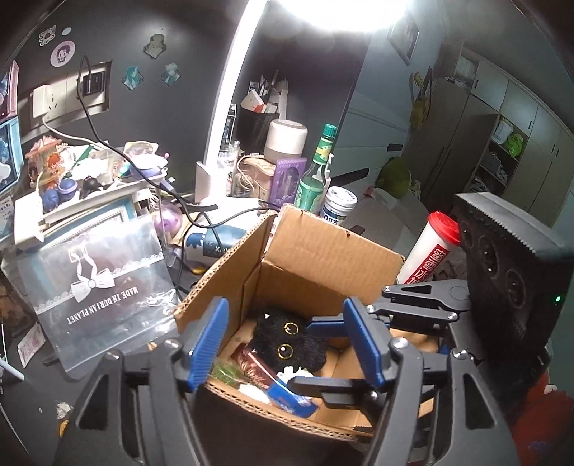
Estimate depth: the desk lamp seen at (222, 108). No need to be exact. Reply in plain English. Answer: The desk lamp seen at (222, 108) appears at a camera distance of 0.29 meters.
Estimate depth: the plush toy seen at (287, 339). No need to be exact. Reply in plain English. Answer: The plush toy seen at (287, 339) appears at a camera distance of 0.25 meters.
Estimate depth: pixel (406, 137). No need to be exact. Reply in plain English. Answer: Pixel (406, 137) appears at a camera distance of 1.57 meters.
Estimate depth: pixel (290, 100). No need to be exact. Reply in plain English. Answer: Pixel (290, 100) appears at a camera distance of 0.49 meters.
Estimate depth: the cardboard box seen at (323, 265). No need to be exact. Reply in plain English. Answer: The cardboard box seen at (323, 265) appears at a camera distance of 0.24 meters.
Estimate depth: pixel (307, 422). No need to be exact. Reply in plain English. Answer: Pixel (307, 422) appears at a camera distance of 0.08 meters.
